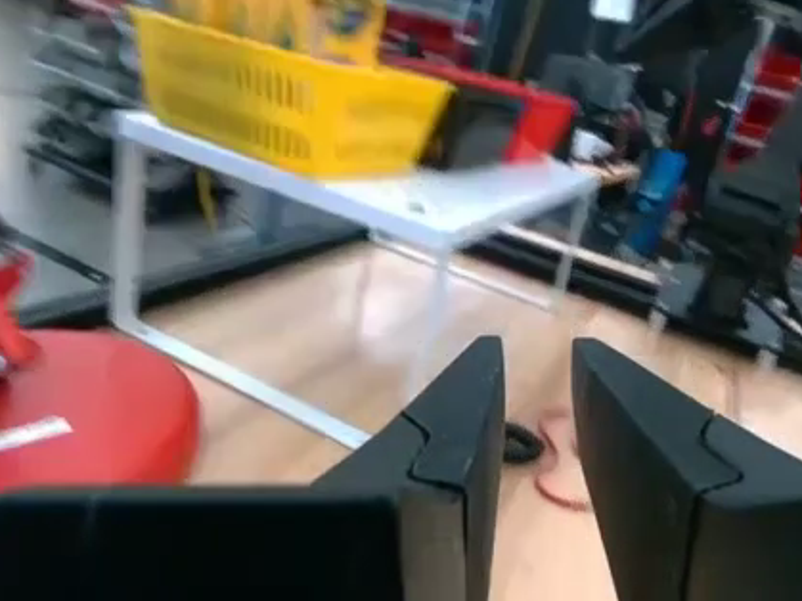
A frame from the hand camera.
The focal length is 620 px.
1. Move the jaws to point at the yellow basket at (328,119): how far each way?
left 3in, up 1in
2. How far forward until the jaws are level with the yellow basket?
8in
